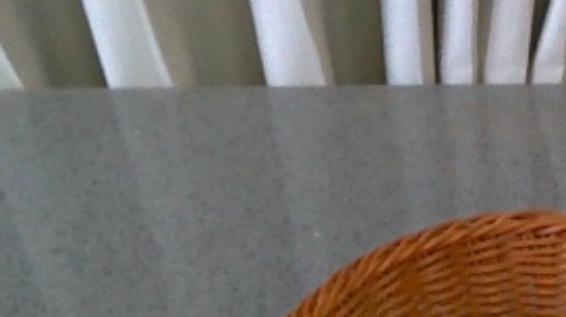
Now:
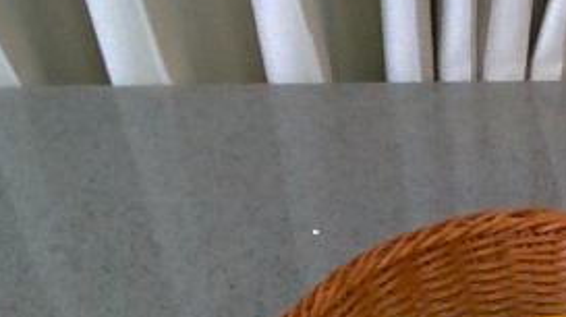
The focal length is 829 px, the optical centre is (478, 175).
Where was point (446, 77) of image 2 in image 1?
[447, 80]
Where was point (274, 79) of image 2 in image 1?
[275, 82]
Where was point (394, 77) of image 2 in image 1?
[396, 80]
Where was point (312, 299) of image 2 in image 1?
[313, 301]
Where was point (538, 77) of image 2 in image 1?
[539, 80]
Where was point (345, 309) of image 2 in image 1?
[346, 311]
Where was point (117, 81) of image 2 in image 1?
[116, 84]
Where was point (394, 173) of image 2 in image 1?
[396, 175]
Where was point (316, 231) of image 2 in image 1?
[317, 233]
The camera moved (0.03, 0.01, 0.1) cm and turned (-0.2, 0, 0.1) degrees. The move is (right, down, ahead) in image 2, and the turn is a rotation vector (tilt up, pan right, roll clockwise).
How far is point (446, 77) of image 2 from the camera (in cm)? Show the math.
Same point in image 1: (447, 80)
Lens distortion: small
With the camera's turn undone = (447, 80) rotated by (0.2, 0, -0.1) degrees = (447, 77)
Shift in x = 447 - 446 = 1 px, too small to triangulate
Depth ~ 68.3 cm
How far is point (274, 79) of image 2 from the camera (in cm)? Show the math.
Same point in image 1: (275, 82)
Lens distortion: small
With the camera's turn undone = (275, 82) rotated by (0.2, 0, -0.1) degrees = (275, 79)
Shift in x = 275 - 274 = 1 px, too small to triangulate
Depth ~ 68.9 cm
